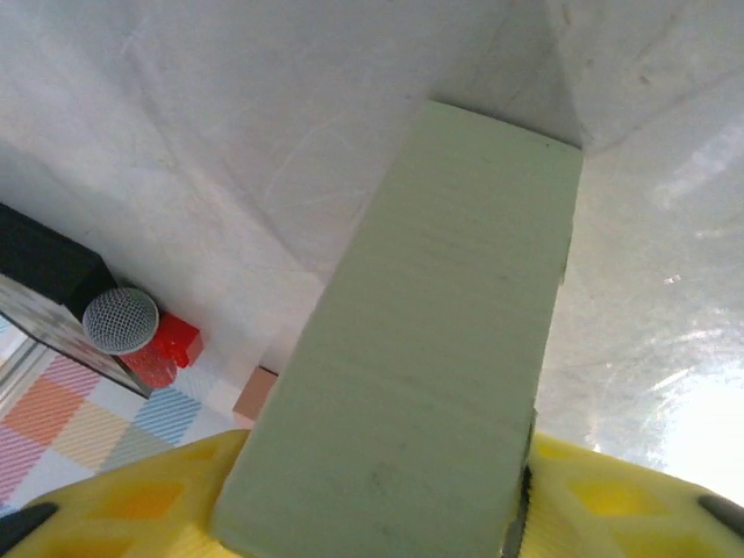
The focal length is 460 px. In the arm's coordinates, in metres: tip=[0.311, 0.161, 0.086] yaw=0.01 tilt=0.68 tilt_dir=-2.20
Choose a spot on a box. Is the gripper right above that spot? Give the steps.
Box: pixel (442, 326)
Where the gripper would land: (487, 200)
Gap right in the picture ≈ 0.004 m
Gap up in the picture ≈ 0.024 m (measured parallel to the ground, though from here the point appears below the landing spot)
Picture right, in the arm's axes = (cos(yaw), sin(yaw)) = (cos(0.01), sin(0.01)) = (1.000, 0.010)
Picture up, in the arm's axes = (-sin(yaw), cos(yaw)) = (-0.010, 1.000)
Move = gap right × picture right + gap up × picture up = 0.004 × (1.000, 0.010) + 0.024 × (-0.010, 1.000) = (0.004, 0.024) m
Goal = tip + move = (0.311, 0.161) + (0.004, 0.024) = (0.315, 0.185) m
Length of the move = √(0.004² + 0.024²) = 0.024 m
Lined up (within 0.02 m)? 0.024 ≥ 0.02, so no
